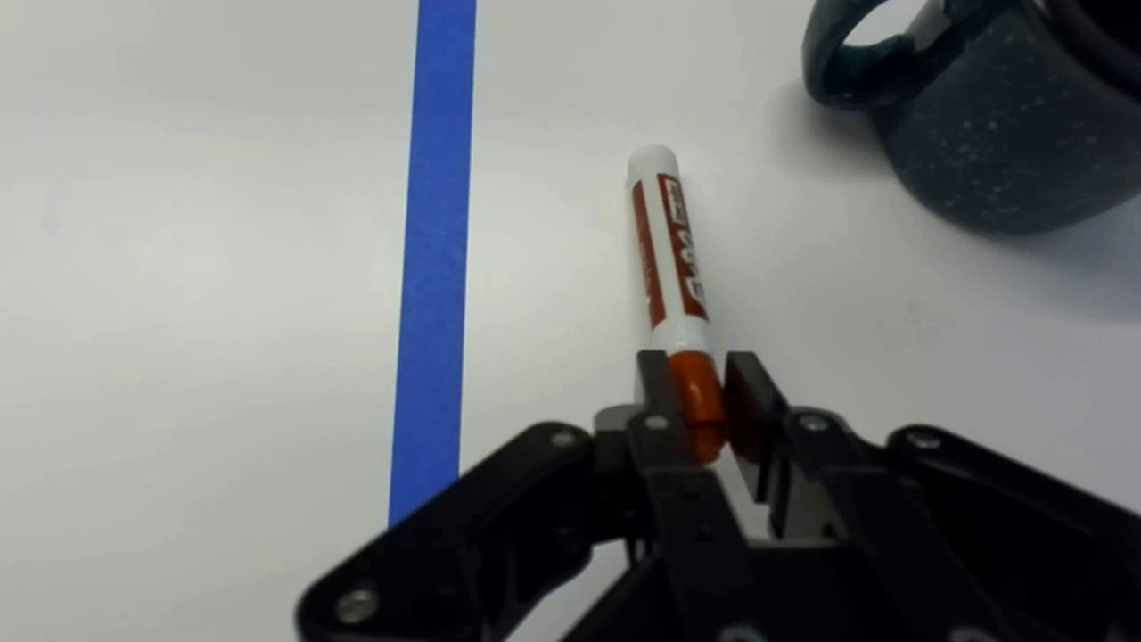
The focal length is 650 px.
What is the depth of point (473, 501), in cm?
10.3
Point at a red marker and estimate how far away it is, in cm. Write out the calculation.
Pixel: (671, 254)
Edges: (647, 310), (703, 300)
Apparent span = √((703 - 647)² + (310 - 300)²) = 57 px
Real span ≈ 1.6 cm
Distance from the camera = focal length × real span / apparent span = 650 × 1.6 / 57 = 18.2 cm
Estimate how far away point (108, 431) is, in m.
0.237
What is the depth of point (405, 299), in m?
0.243
